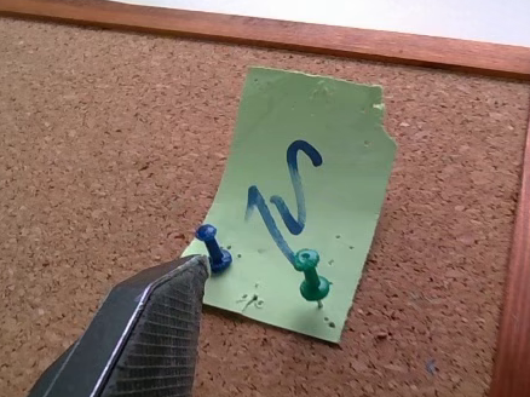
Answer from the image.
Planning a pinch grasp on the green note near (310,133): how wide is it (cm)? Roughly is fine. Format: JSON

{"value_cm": 5}

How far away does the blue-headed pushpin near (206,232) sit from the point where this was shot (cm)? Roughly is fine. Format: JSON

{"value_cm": 12}

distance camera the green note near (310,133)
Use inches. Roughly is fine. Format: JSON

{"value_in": 6}

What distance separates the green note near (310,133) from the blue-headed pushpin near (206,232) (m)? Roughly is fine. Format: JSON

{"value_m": 0.05}

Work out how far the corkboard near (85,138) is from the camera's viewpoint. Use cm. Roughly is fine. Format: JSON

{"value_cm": 17}

